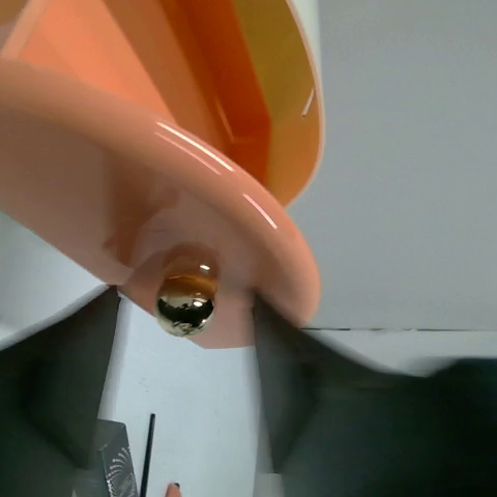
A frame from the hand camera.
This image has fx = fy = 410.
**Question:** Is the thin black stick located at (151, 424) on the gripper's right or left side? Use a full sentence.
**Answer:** The lateral correction needed for the thin black stick located at (151, 424) is to the left.

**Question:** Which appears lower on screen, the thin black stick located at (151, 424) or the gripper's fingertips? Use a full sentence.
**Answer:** The thin black stick located at (151, 424) is lower in the shot.

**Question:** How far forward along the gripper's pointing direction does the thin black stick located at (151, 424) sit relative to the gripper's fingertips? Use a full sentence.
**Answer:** Only counting the approach direction, the thin black stick located at (151, 424) is forward of the fingertip plane by 7.6 cm.

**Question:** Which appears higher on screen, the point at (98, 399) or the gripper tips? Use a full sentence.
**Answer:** The gripper tips are higher in the picture.

